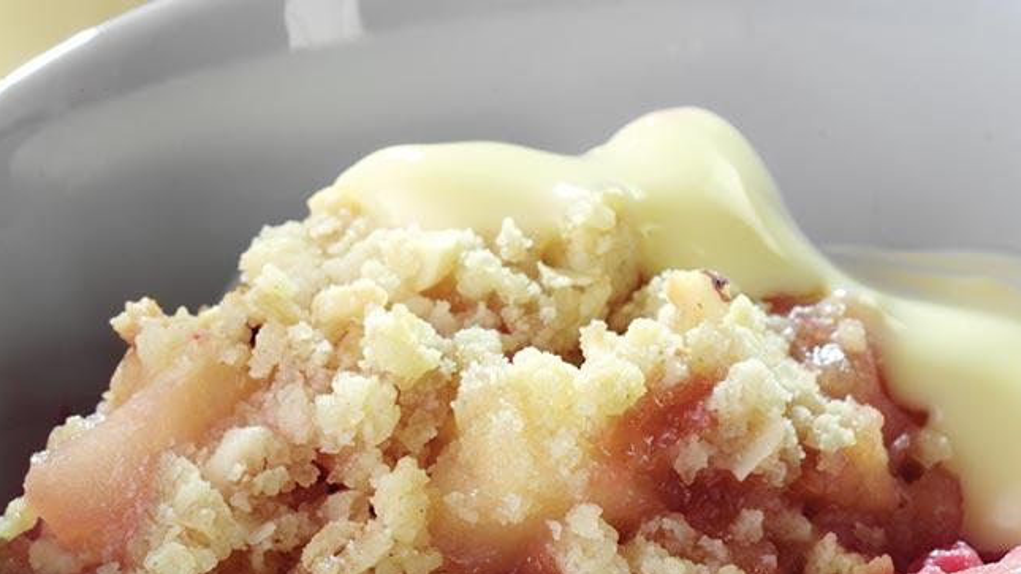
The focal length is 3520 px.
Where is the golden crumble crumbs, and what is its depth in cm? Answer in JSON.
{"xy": [456, 511], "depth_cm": 27.2}
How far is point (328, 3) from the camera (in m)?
0.322
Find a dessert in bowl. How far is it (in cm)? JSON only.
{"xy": [665, 519], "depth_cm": 27.5}
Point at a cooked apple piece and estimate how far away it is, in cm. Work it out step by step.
Position in the image: (127, 454)
Edge pixels: (45, 528), (230, 364)
Span in pixels = sqrt((230 - 45)**2 + (528 - 364)**2) = 247 px
True span ~ 1.9 cm
Distance from the camera = focal length * true span / span in pixels = 3520 * 1.9 / 247 = 27.1 cm
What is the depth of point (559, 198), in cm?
29.7
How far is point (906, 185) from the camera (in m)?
0.335
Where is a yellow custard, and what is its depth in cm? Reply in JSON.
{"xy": [942, 342], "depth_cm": 30.0}
